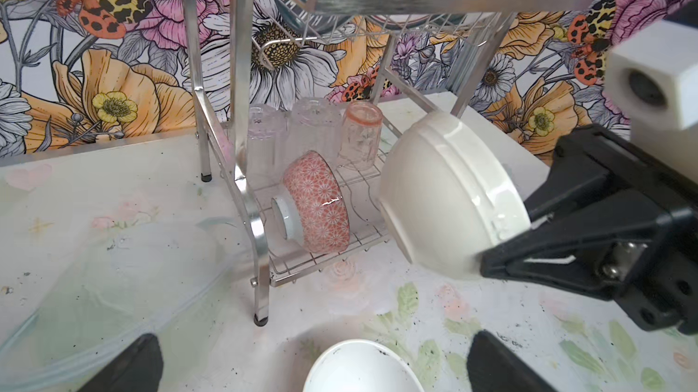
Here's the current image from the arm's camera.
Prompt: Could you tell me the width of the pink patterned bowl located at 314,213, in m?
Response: 0.068 m

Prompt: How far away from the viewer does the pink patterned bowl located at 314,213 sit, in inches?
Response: 12.5 in

